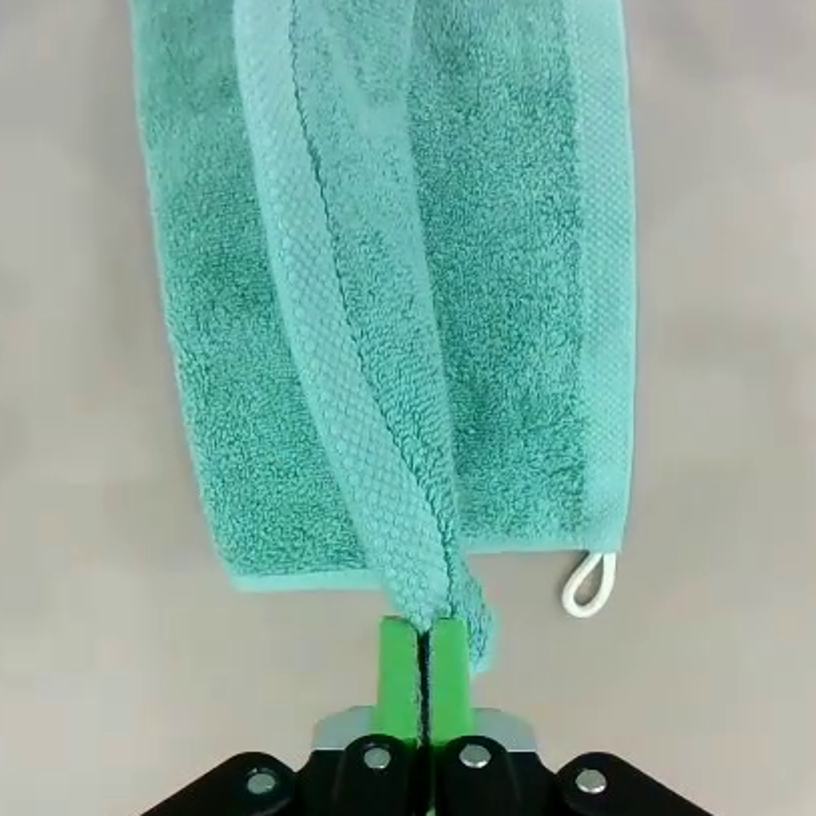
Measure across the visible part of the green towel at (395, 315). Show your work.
True size ~ 16.7 cm
Endpoints: (167, 315), (632, 315)
Size in the image = 632 - 167 = 465 px
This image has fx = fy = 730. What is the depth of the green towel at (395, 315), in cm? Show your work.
Depth = focal length * true size / size in the image = 730 * 16.7 / 465 = 26.2 cm
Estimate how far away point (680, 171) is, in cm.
23.2
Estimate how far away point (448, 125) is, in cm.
22.4
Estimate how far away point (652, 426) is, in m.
0.264
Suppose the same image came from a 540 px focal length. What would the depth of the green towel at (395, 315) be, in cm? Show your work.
Depth = focal length * true size / size in the image = 540 * 16.7 / 465 = 19.4 cm
